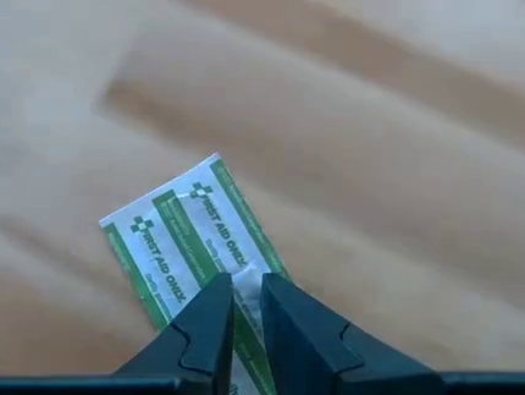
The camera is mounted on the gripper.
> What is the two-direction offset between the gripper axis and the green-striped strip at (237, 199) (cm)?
left 0.4 centimetres, up 2.1 centimetres
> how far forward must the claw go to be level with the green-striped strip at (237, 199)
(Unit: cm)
1.6 centimetres
